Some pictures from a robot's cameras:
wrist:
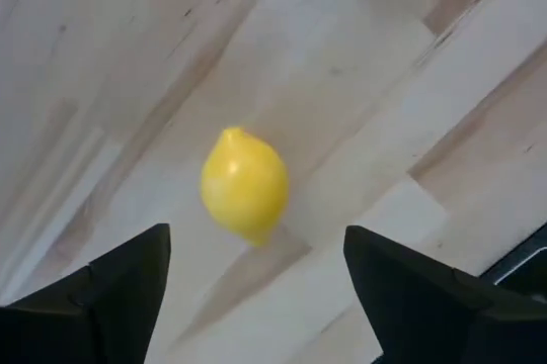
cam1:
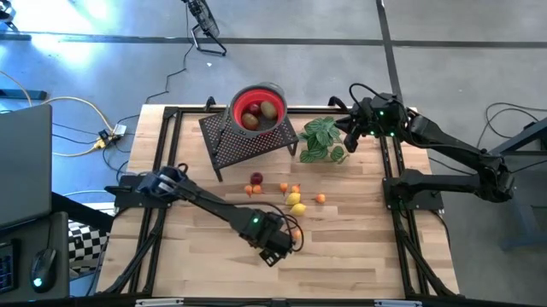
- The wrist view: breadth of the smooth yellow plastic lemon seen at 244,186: 4.4 centimeters
